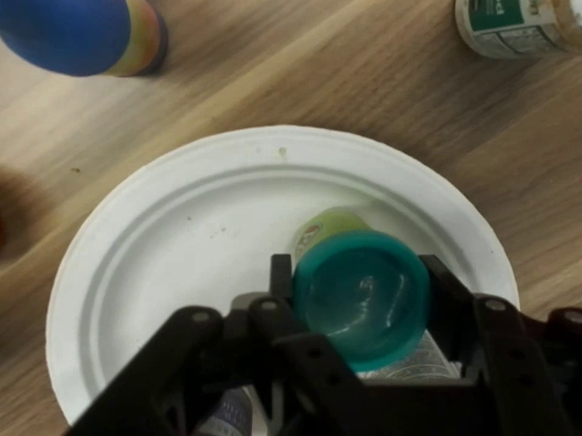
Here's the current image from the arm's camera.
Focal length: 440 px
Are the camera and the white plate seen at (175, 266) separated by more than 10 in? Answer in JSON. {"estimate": false}
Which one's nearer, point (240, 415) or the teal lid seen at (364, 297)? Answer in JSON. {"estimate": "teal lid seen at (364, 297)"}
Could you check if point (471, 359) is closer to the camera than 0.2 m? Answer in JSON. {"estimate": true}
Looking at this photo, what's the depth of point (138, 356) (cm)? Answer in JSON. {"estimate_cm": 10.1}
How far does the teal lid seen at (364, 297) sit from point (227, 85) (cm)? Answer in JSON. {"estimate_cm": 10.4}
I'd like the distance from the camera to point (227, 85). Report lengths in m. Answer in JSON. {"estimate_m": 0.187}
